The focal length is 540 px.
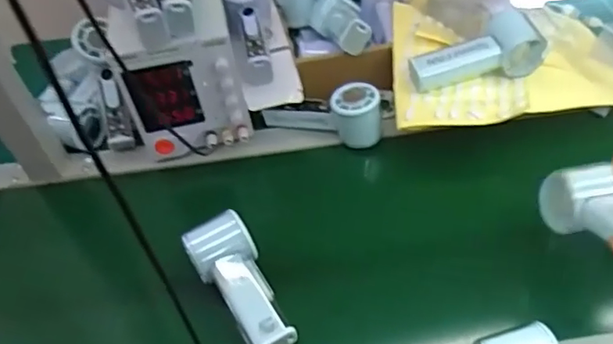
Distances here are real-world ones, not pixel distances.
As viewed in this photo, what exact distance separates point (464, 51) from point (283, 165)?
26.8 centimetres

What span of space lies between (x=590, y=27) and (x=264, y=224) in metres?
0.581

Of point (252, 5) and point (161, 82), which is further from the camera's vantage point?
point (252, 5)

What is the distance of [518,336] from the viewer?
414 mm

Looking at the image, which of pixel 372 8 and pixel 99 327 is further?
pixel 99 327

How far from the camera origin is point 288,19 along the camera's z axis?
0.806 m

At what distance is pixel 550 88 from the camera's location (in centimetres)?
63.1

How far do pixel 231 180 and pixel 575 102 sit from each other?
0.441m

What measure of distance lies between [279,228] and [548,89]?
1.262 ft

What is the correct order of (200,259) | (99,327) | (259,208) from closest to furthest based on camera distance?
(200,259) → (259,208) → (99,327)

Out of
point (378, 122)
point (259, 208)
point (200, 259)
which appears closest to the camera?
point (200, 259)

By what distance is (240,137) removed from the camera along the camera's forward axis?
2.251 feet

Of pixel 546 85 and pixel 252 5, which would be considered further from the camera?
pixel 252 5

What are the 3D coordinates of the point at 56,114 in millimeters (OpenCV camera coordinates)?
(-295, -67, 688)

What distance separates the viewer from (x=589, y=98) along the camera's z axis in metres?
0.640

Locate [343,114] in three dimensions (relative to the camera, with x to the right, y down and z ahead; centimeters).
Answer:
(4.5, -6.6, 63.8)

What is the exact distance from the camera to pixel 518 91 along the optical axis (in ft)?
2.036

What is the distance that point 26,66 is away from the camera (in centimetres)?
71.8

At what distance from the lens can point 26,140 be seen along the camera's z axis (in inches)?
26.32

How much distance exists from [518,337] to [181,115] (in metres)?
0.444

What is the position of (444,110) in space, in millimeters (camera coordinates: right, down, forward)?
(156, -68, 604)

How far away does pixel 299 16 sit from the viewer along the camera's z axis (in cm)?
80.0

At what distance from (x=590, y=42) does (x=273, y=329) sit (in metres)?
0.624
